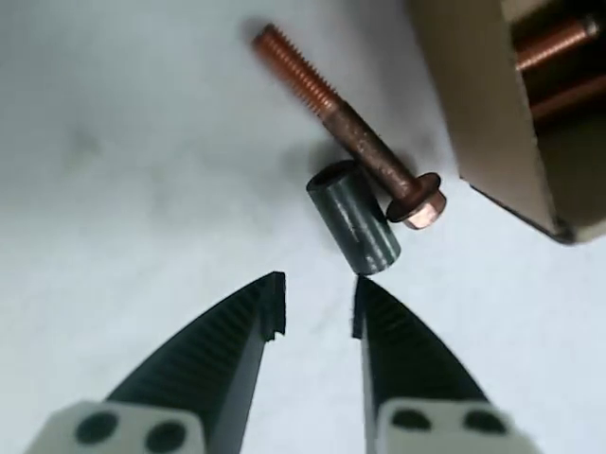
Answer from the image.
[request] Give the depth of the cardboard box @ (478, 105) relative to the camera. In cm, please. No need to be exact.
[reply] 11 centimeters
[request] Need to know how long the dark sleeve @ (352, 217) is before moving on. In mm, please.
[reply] 38 millimeters
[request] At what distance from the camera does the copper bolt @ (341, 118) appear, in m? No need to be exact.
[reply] 0.12 meters
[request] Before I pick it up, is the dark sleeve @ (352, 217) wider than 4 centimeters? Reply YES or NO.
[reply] NO
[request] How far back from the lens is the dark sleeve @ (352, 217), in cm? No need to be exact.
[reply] 13 centimeters
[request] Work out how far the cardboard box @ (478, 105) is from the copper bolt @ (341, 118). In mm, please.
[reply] 37 millimeters
